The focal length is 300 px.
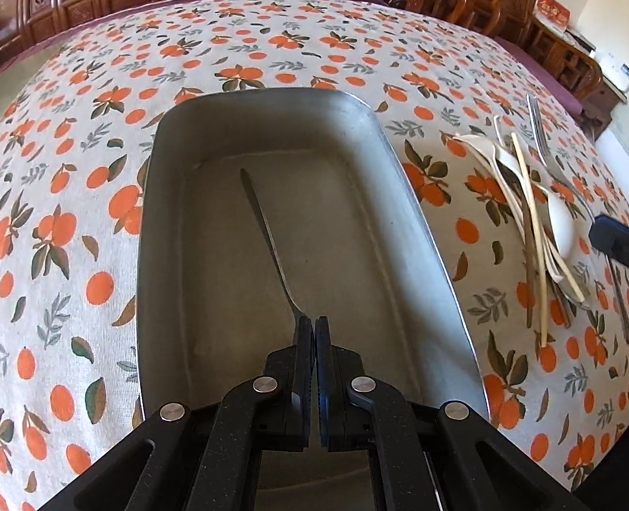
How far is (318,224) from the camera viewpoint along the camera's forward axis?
17.9cm

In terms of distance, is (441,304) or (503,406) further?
(503,406)

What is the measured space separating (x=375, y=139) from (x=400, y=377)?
13.2 cm

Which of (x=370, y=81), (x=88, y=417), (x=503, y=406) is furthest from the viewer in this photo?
(x=370, y=81)

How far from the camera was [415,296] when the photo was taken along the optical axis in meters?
0.14

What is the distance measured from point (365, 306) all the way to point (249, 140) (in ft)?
0.42

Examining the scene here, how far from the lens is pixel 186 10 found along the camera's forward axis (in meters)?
0.35

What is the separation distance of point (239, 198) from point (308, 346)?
0.11m

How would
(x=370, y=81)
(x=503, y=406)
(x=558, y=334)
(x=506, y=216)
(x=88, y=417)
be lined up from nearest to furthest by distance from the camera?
(x=88, y=417) < (x=503, y=406) < (x=558, y=334) < (x=506, y=216) < (x=370, y=81)

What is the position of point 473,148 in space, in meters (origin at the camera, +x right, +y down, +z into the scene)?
(0.153, -0.102, 0.244)

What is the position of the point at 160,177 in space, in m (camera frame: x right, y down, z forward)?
(-0.078, -0.040, 0.133)

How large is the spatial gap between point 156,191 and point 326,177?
112mm

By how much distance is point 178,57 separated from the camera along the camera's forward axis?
26.4 cm

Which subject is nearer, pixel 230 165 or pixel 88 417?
pixel 88 417

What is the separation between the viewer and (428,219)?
19.6cm

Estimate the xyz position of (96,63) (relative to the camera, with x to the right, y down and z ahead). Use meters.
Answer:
(-0.300, -0.262, 0.260)

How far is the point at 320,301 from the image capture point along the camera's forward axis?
158mm

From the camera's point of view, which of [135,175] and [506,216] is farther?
[506,216]

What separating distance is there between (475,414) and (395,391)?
0.078 ft

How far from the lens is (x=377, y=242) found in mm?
177

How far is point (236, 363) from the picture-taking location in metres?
0.14

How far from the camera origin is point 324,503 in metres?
0.11

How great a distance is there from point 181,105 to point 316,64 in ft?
0.65
